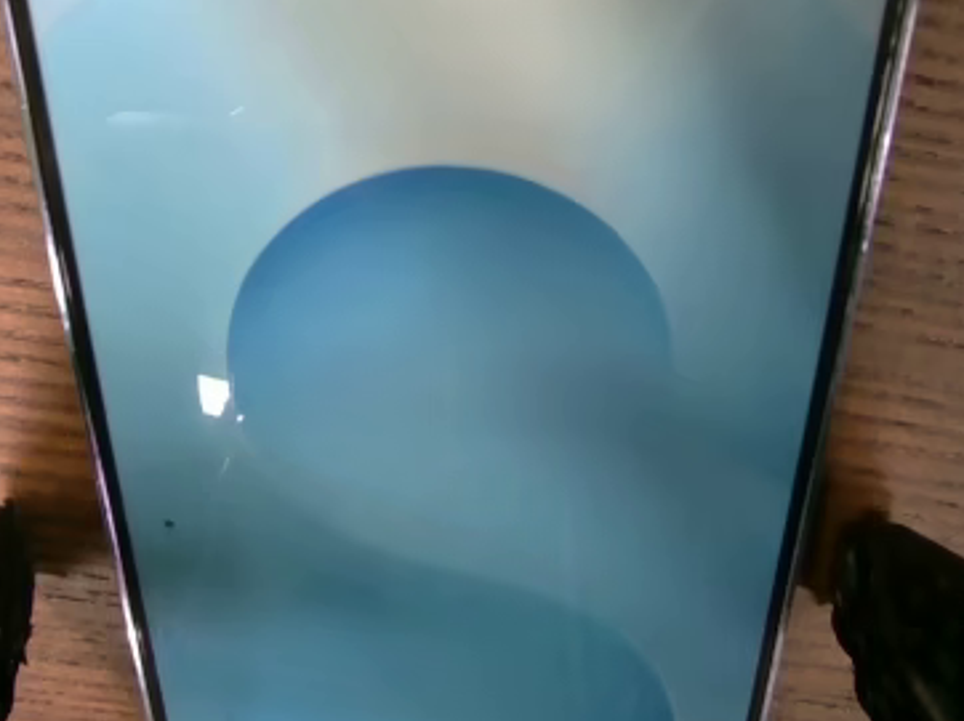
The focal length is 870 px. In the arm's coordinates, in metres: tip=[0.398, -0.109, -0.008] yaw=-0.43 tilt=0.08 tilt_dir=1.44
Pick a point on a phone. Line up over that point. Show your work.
Phone: pixel (462, 65)
Going straight down, the gripper lands at: (440, 563)
Offset right in the image ~ 0.001 m
Offset up in the image ~ 0.055 m
Image right, in the arm's axes = (cos(yaw), sin(yaw)) = (cos(-0.43), sin(-0.43)) = (0.909, -0.417)
Image up, in the arm's axes = (-sin(yaw), cos(yaw)) = (0.417, 0.909)
Move = offset right * image right + offset up * image up = 0.001 * (0.909, -0.417) + 0.055 * (0.417, 0.909) = (0.024, 0.050) m
Target = tip + move = (0.398, -0.109) + (0.024, 0.050) = (0.422, -0.059) m
Length of the move = sqrt(0.024**2 + 0.050**2) = 0.055 m
Lined up before moving (within 0.02 m)? 0.055 >= 0.02, so no
